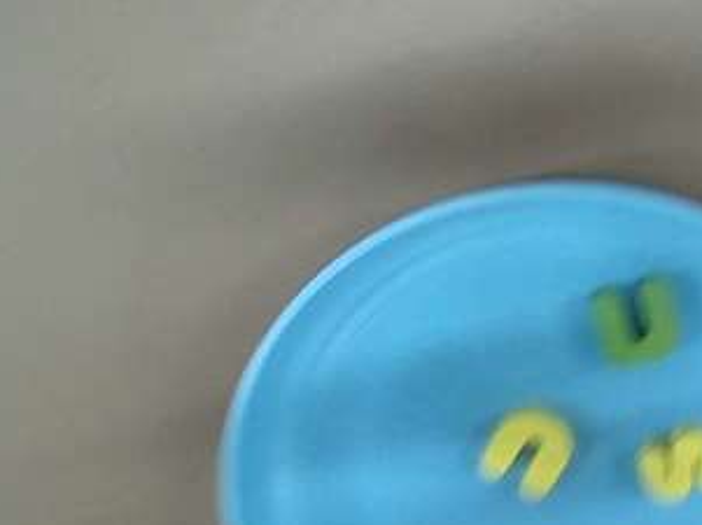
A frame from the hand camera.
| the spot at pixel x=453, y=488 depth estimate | 27.8 cm |
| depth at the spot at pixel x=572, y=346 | 26.0 cm |
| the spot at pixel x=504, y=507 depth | 27.6 cm |
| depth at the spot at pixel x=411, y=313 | 26.4 cm |
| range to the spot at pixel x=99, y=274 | 28.8 cm |
